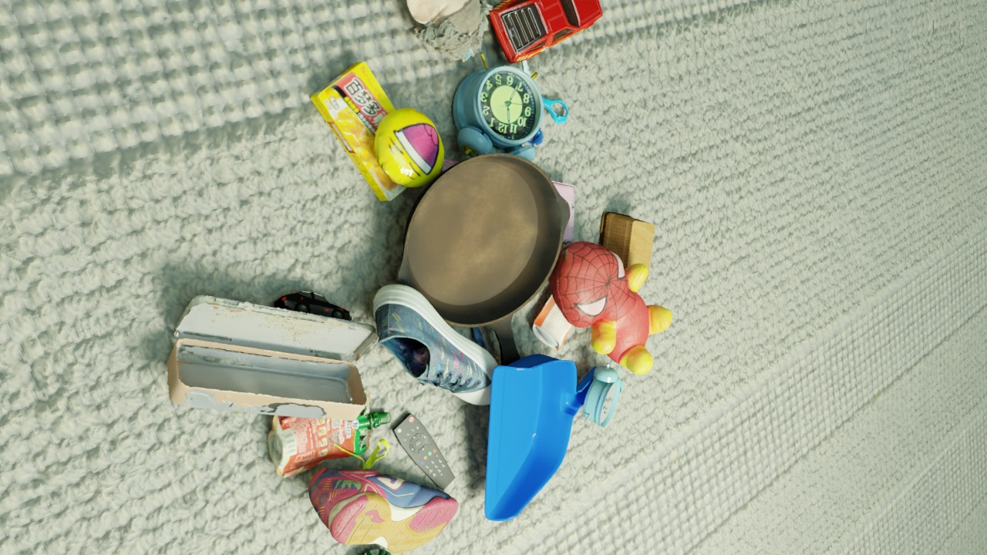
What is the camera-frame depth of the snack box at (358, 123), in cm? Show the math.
Opposite edges: (332, 80), (405, 187)
Actual span across the view ~ 15.6 cm
Span in pixels = sqrt((405 - 332)**2 + (187 - 80)**2) = 130 px
Focal length ~ 710 px
Depth = focal length * actual span / span in pixels = 710 * 15.6 / 130 = 85.2 cm
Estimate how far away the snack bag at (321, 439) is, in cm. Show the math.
Opposite edges: (270, 428), (390, 421)
Actual span across the view ~ 14.6 cm
Span in pixels = sqrt((390 - 270)**2 + (428 - 421)**2) = 120 px
Depth = focal length * actual span / span in pixels = 710 * 14.6 / 120 = 86.4 cm
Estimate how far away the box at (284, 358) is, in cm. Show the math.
Opposite edges: (167, 362), (364, 389)
Actual span across the view ~ 22.0 cm
Span in pixels = sqrt((364 - 167)**2 + (389 - 362)**2) = 199 px
Depth = focal length * actual span / span in pixels = 710 * 22.0 / 199 = 78.5 cm
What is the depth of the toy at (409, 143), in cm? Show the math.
Opposite edges: (409, 108), (409, 187)
Actual span across the view ~ 9.5 cm
Span in pixels = 187 - 108 = 79 px
Depth = focal length * actual span / span in pixels = 710 * 9.5 / 79 = 85.4 cm
